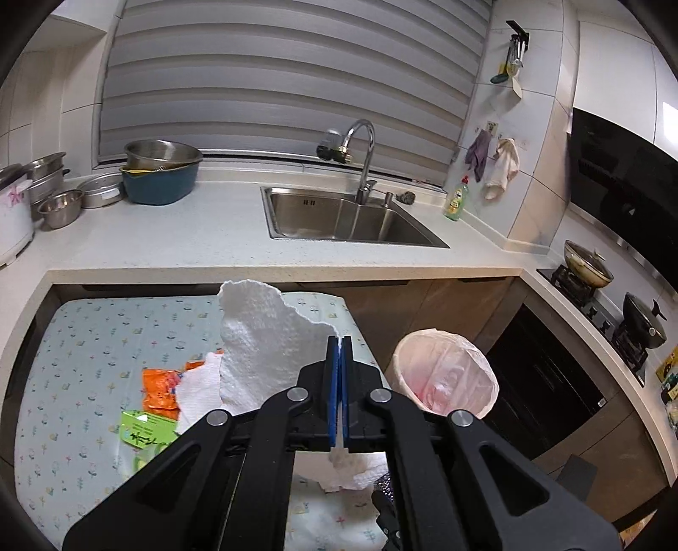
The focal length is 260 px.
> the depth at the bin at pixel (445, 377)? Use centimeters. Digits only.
60.0
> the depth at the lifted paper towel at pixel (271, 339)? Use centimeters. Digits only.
14.6
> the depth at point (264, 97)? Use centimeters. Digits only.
78.3
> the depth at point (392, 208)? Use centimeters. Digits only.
106.7
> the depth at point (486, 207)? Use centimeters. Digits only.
106.1
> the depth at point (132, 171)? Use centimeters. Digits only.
51.4
